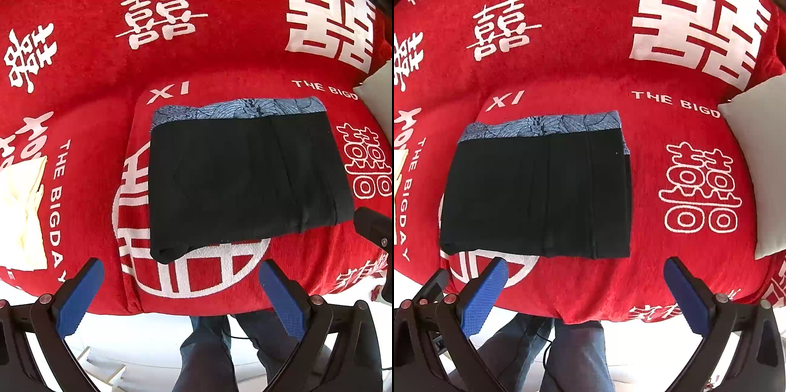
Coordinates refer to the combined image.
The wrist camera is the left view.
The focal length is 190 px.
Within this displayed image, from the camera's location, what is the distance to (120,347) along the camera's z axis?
723 mm

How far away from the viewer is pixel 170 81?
39.8 cm

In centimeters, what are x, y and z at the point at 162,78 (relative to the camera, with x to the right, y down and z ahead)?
(-7.6, -29.4, 39.3)

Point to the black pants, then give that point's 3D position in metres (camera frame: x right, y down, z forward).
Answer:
(245,184), at (0.061, -0.014, 0.222)

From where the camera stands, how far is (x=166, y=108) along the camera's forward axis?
25.4 cm

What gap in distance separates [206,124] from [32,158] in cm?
50.0

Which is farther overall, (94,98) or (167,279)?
(94,98)

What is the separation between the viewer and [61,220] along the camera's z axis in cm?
31.1

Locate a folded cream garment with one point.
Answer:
[9,211]

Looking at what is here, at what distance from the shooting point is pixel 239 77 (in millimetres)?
370

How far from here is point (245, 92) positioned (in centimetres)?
35.3

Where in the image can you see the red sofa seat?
(94, 229)

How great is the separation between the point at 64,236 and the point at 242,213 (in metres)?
0.337

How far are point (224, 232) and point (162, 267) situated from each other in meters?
0.133

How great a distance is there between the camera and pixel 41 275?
29.3 centimetres

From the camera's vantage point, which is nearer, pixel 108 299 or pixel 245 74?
pixel 108 299

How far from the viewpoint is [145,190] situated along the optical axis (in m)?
0.323

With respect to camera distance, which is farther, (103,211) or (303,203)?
(103,211)

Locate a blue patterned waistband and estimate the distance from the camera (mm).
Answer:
[239,107], 249 mm

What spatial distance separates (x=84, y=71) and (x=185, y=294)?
1.741 feet

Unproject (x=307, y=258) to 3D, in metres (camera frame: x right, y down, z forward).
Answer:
(0.186, 0.100, 0.256)
